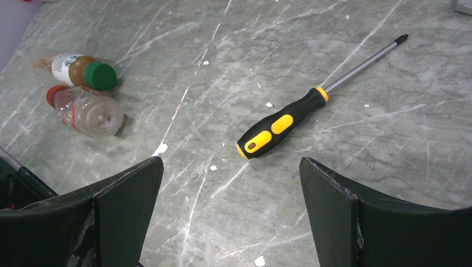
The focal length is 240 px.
<question>Compute the lateral displacement of the yellow-and-black-handled screwdriver @ [264, 136] from the center of the fingertips.</question>
<answer>Right: 3 centimetres.</answer>
<question>If the gripper moves 30 centimetres in the direction it points, is it still short of the bottle @ [89, 111], or not?</question>
<answer>No.</answer>
<question>Tell me whether the jaws would still fall short of the yellow-and-black-handled screwdriver @ [264, 136] once pushed 3 centimetres along their axis.</question>
<answer>Yes.</answer>
